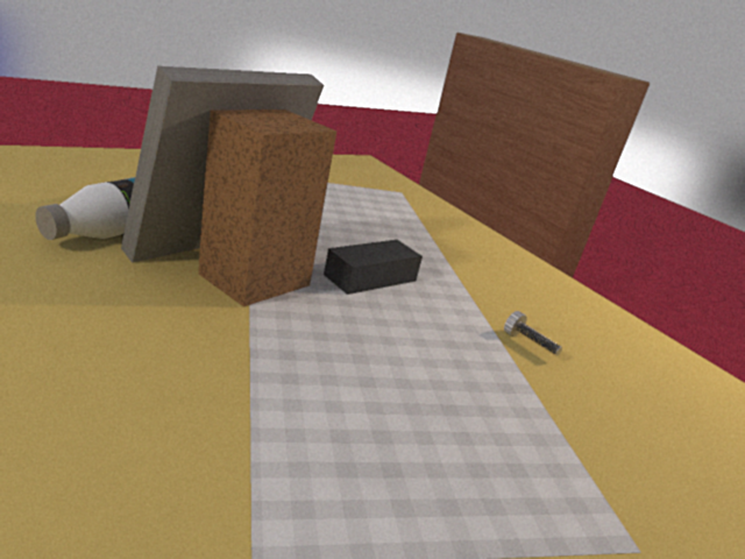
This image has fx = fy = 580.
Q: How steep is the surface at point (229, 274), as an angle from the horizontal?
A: 90°
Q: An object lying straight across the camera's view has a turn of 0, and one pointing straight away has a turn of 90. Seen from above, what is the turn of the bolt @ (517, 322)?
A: 49°
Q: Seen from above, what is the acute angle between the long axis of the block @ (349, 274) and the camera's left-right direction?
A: 38°
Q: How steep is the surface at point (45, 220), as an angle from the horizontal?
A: 90°
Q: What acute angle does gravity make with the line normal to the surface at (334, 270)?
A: 90°
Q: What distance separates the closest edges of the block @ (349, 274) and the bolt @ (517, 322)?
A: 0.11m
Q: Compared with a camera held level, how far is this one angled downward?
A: 26°
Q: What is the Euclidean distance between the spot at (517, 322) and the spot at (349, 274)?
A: 0.16m
